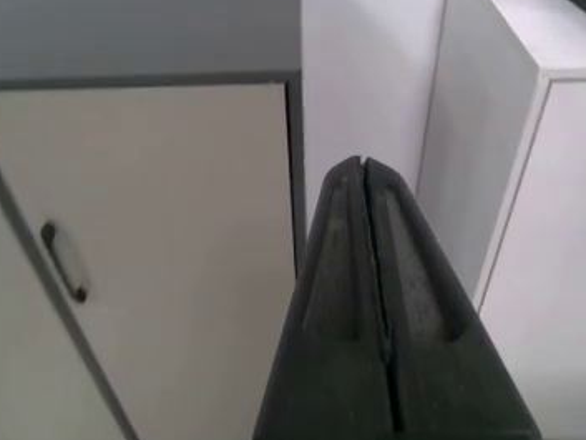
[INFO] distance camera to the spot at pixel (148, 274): 52.3 centimeters
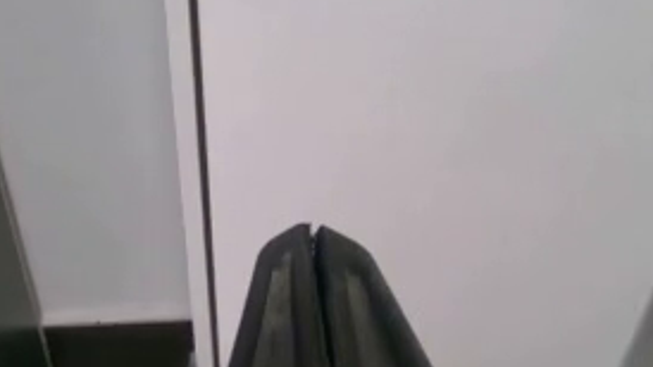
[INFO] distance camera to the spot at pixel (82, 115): 62.8 centimeters
